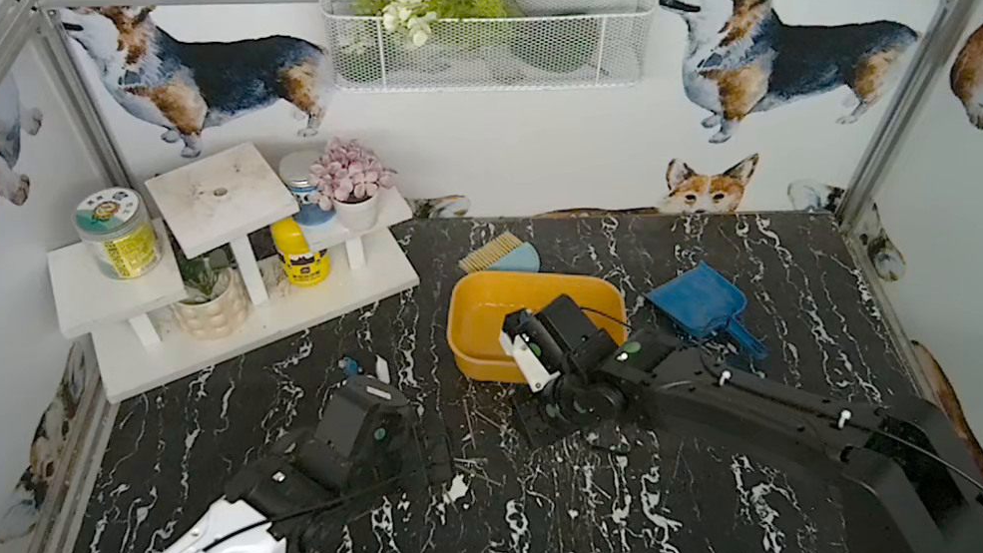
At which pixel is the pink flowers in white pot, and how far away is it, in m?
(347, 180), 0.929 m
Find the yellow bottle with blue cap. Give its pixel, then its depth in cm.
(304, 267), 109.3 cm
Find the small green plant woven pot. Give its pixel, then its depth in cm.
(215, 300), 102.7 cm
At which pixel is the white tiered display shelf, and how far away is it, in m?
(252, 272), 1.062 m
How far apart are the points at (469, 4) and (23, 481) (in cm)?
79.8
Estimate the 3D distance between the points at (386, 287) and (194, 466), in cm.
37.1
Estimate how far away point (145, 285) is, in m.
0.961
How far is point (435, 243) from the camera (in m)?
1.212
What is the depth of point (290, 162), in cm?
98.0
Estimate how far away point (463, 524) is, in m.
0.915
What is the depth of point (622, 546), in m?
0.889
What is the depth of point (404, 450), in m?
0.738
